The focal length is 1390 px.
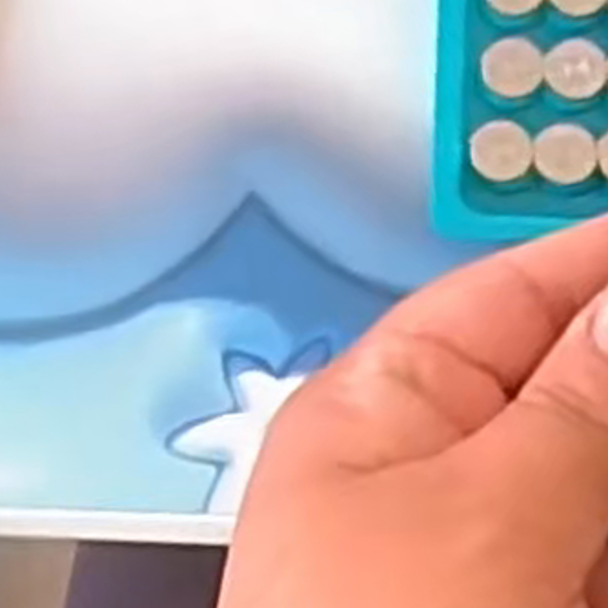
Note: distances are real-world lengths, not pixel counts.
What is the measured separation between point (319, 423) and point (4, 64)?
0.351ft

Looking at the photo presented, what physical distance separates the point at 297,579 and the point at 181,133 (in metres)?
0.104

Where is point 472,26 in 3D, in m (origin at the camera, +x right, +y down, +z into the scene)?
(0.032, -0.053, 0.270)

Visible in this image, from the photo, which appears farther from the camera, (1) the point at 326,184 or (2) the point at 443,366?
(1) the point at 326,184

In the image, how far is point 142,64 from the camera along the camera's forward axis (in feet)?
0.918

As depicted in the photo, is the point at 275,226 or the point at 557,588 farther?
the point at 275,226

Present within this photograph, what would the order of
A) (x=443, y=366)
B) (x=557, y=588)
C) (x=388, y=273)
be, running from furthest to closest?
(x=388, y=273) > (x=443, y=366) > (x=557, y=588)

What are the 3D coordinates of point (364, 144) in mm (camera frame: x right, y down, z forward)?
(12, -32, 276)

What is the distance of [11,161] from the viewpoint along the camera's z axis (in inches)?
11.00

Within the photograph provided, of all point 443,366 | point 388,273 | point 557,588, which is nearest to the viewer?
point 557,588

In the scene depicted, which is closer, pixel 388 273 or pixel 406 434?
pixel 406 434

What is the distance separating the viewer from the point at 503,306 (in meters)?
0.242

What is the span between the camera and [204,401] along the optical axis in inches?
10.84

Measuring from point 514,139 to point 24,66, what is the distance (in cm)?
9.9

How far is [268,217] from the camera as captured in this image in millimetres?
277

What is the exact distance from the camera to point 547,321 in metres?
0.242

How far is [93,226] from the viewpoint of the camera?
0.916 ft

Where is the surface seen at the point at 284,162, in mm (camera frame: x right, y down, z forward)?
(-4, -28, 277)

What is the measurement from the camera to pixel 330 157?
0.277m

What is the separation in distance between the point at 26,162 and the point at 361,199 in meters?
0.068

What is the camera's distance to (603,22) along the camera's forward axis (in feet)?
0.893

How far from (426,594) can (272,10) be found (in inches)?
5.02

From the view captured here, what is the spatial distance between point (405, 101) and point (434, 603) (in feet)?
0.362
